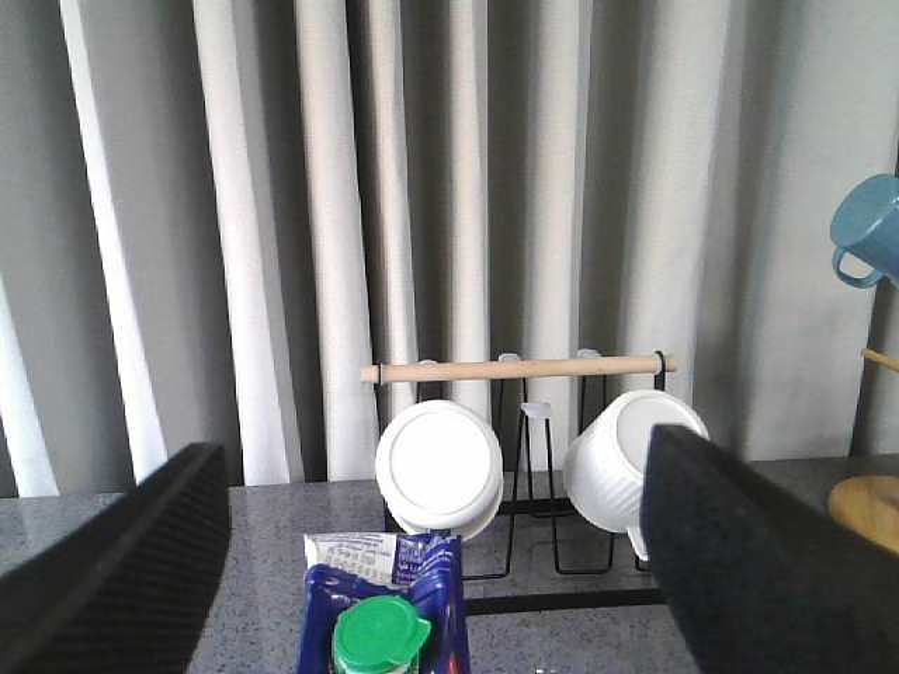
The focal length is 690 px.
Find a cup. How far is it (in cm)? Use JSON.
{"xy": [604, 469], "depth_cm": 47.8}
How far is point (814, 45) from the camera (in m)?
0.616
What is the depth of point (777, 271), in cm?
68.5
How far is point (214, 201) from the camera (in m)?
0.655
